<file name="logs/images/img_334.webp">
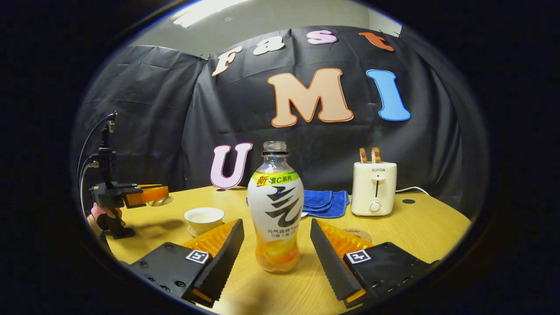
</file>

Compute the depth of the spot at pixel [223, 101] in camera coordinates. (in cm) Looks like 89.1 cm.
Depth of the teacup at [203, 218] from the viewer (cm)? Its depth is about 26.0 cm.
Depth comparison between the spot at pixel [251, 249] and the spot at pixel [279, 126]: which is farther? That's the spot at pixel [279, 126].
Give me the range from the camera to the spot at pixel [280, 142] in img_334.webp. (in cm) The spot at pixel [280, 142] in img_334.webp sits about 17.0 cm away.
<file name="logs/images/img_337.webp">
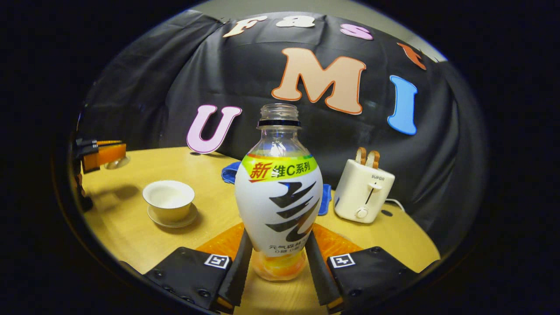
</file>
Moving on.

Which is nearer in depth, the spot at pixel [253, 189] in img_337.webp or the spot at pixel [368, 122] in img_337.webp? Pretty sure it's the spot at pixel [253, 189] in img_337.webp.
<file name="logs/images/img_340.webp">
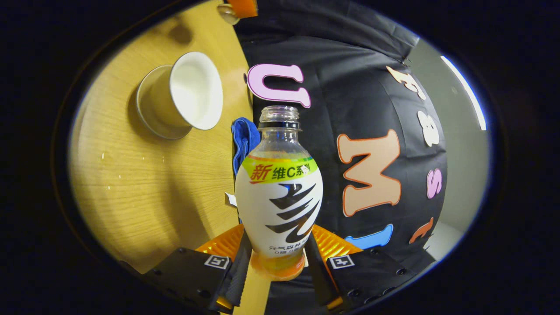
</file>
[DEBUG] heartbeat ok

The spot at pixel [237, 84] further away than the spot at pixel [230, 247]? Yes
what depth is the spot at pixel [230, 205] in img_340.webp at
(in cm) Close to 34.9 cm.
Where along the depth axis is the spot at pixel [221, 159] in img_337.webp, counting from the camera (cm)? 69.2 cm from the camera.
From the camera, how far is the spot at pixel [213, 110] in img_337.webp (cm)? Roughly 71.8 cm from the viewpoint.
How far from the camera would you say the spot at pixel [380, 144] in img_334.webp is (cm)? The camera is 56.5 cm from the spot at pixel [380, 144] in img_334.webp.
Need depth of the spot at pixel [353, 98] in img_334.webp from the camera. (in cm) 57.5 cm.
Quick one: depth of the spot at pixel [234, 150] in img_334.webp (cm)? 89.1 cm.
